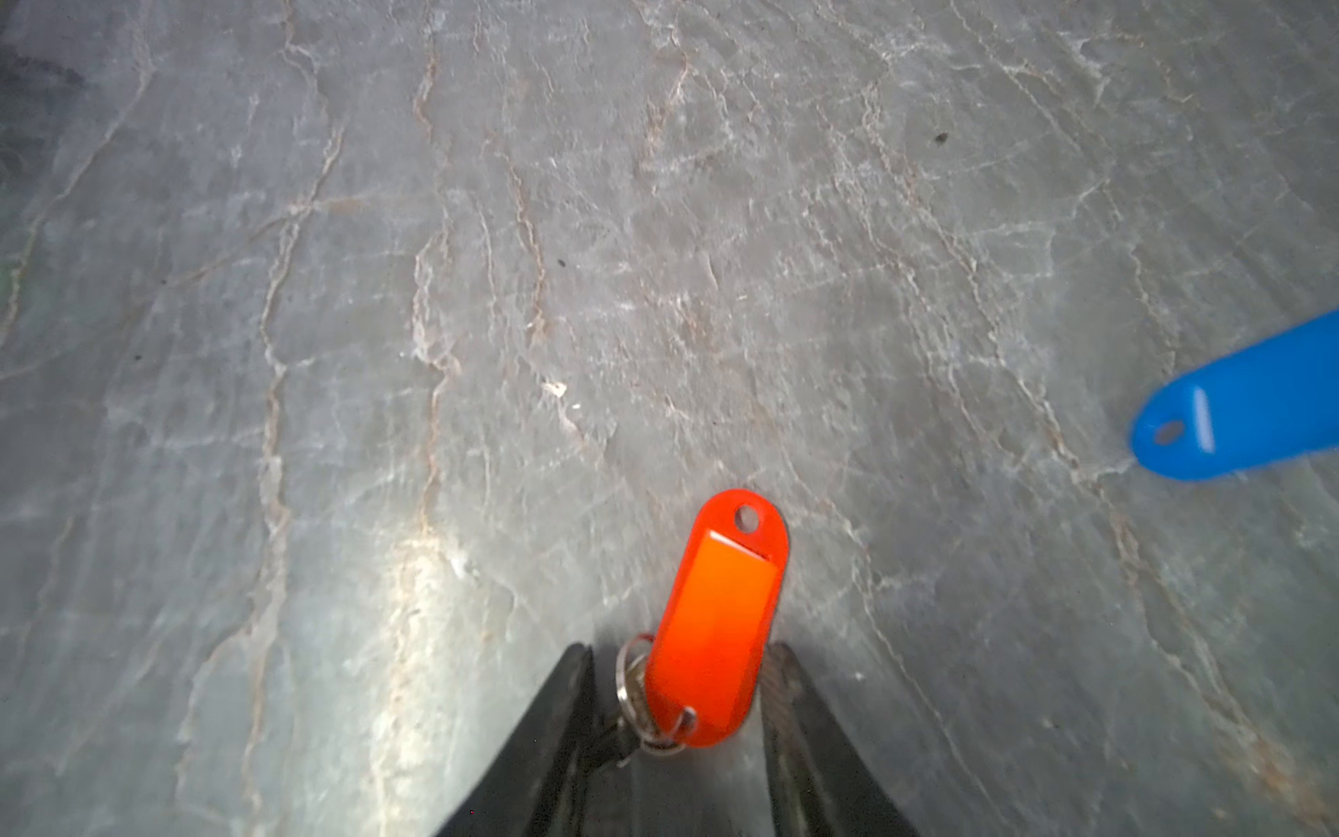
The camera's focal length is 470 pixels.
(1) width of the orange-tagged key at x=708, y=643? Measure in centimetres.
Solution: 2.1 cm
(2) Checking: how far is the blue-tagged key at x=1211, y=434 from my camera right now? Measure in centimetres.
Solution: 10.0 cm
